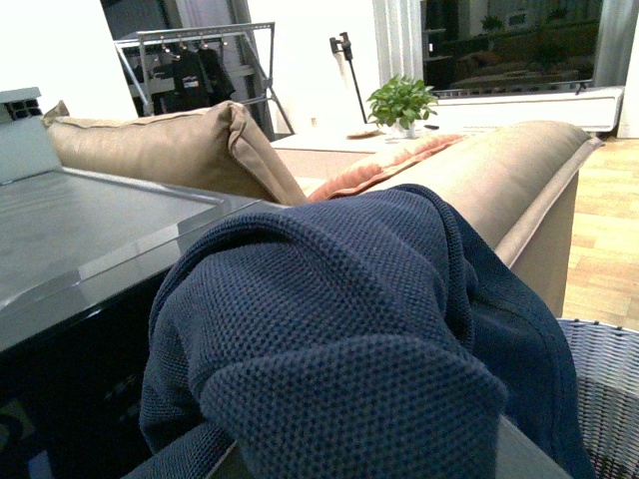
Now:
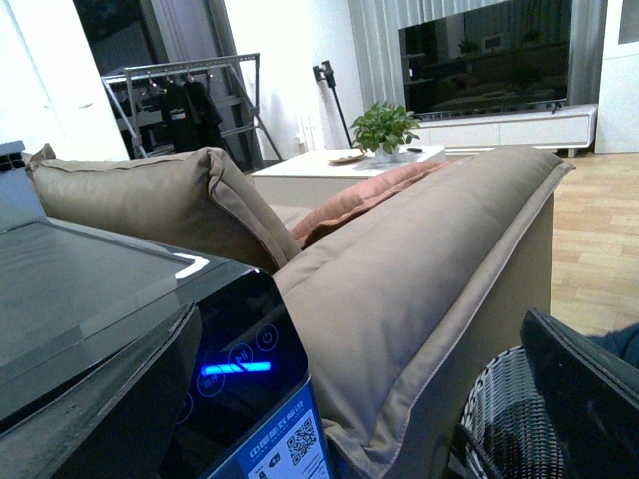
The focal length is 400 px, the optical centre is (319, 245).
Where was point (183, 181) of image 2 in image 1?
[202, 135]
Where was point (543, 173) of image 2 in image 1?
[572, 147]
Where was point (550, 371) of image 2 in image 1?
on the gripper
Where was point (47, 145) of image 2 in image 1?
[61, 102]
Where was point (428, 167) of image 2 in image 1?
[450, 139]
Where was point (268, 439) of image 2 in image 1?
hidden
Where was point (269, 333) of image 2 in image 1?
hidden
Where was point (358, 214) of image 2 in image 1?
[377, 182]
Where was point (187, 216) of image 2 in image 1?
[205, 172]
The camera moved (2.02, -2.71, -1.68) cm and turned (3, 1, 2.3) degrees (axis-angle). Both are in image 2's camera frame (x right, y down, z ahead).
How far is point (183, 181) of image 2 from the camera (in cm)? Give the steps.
In image 1: (202, 135)
Lens distortion: small
With the camera's turn undone = (202, 135) rotated by (-3, -1, -2.3) degrees = (192, 162)
Parallax in y = 162 - 181 = -19 px
Pixels from centre = 162 - 245 = -83 px
Depth = (focal length * move down - pixels from centre * move ahead) / parallax = (400 * (-2.71) - (-83) * (-1.68)) / (-19) = (-1084 - 139.44) / (-19) = -1223.44 / (-19) = 64.4 cm
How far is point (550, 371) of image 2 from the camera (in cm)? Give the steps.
In image 1: it moves with the camera, so can't triangulate
Depth ~ 8.7 cm
